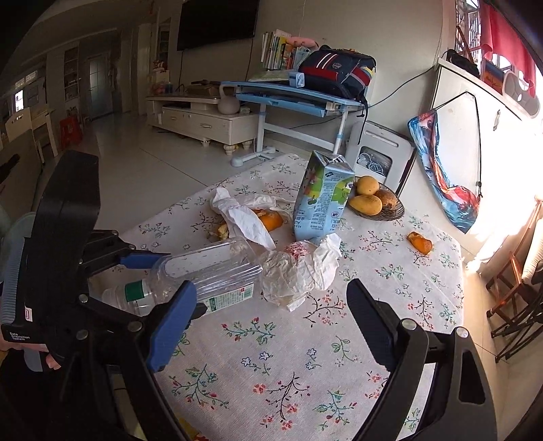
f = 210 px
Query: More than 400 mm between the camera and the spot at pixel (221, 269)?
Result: Nope.
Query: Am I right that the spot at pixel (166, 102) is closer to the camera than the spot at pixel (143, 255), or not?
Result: Nope.
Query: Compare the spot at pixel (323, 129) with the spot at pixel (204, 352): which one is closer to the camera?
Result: spot at pixel (204, 352)
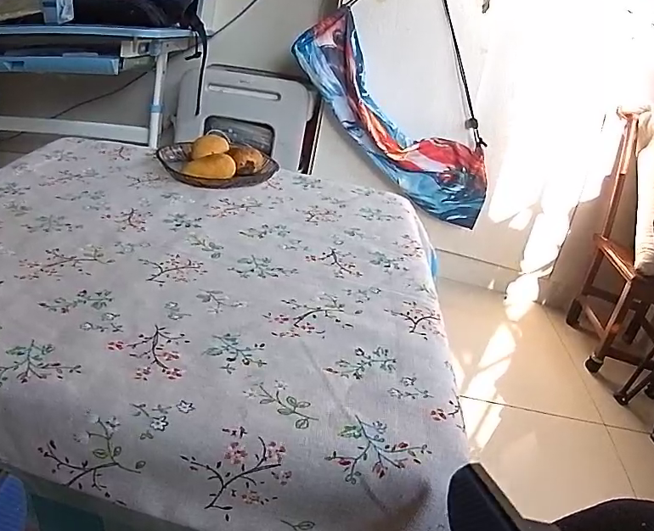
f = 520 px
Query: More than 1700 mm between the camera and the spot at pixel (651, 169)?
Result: Nope.
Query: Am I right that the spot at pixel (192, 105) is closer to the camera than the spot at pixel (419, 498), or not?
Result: Nope.
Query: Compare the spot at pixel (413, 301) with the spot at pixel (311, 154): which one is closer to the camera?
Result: spot at pixel (413, 301)
